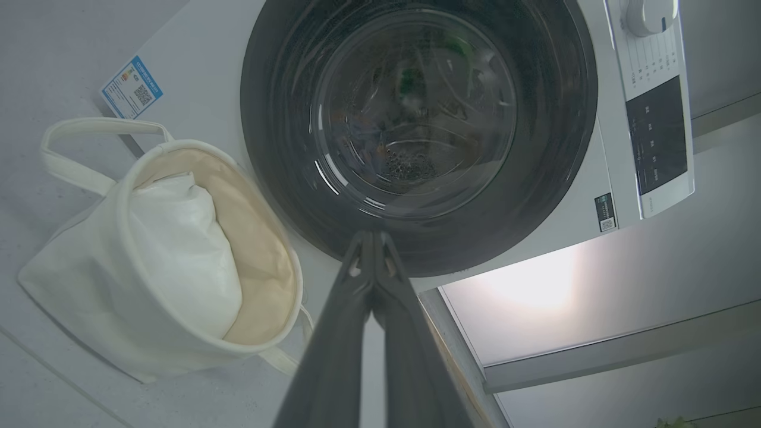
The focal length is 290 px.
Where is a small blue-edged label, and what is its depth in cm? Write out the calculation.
Pixel: (133, 93)
Endpoints: (117, 74), (146, 108)
Span in pixels = √((146 - 117)² + (108 - 74)²) = 45 px
Real span ≈ 7.1 cm
Distance from the camera = focal length · real span / span in pixels = 290 · 7.1 / 45 = 45.8 cm
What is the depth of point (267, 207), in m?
0.512
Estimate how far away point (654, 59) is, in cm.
34.7
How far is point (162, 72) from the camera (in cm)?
45.5
